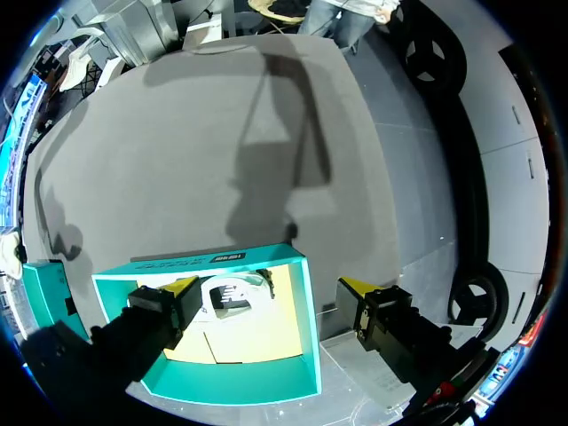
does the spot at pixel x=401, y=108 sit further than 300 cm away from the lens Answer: No.
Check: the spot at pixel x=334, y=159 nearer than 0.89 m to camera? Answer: Yes.
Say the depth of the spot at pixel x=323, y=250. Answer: 0.380 m.
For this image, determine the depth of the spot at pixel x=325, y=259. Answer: 0.379 m.
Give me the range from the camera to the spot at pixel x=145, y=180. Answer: 0.345 m.
